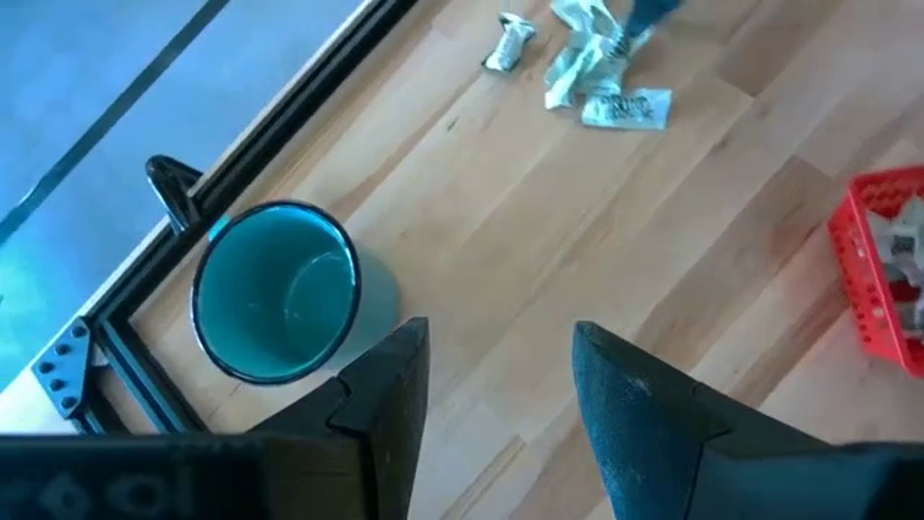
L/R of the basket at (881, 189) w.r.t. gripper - Right
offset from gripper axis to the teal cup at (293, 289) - 15 centimetres left / 9 centimetres down
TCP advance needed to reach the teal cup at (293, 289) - 24 centimetres
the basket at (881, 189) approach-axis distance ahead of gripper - 18 centimetres
